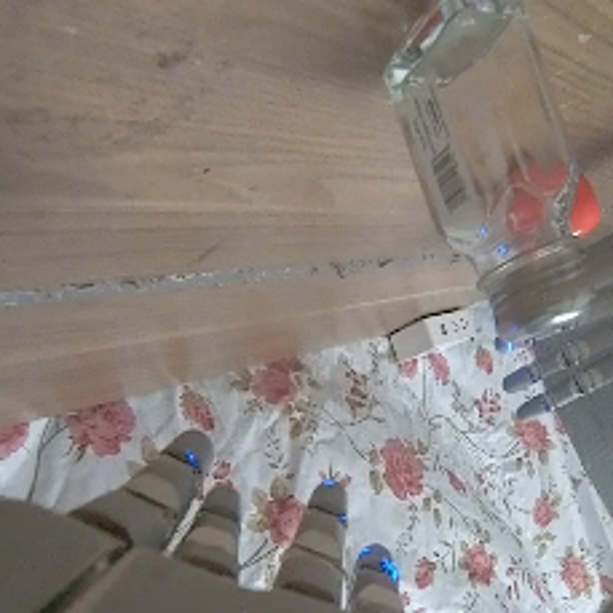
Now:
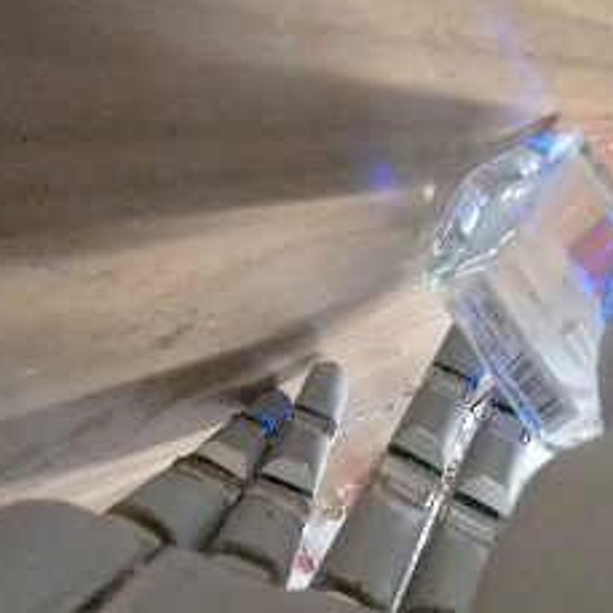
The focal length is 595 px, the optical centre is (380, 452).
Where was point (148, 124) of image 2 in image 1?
out of view
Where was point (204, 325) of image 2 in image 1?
[194, 62]
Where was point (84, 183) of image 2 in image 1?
out of view
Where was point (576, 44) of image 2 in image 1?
out of view
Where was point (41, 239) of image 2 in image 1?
out of view
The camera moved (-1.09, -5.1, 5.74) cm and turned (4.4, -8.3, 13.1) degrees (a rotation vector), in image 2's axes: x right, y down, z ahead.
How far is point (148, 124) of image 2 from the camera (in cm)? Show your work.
In image 1: out of view, so can't triangulate
Depth ≈ 6.9 cm
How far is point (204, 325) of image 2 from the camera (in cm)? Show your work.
In image 1: (194, 62)
Lens distortion: small, but non-square pixels can throw off triangulation
Depth ≈ 12.0 cm
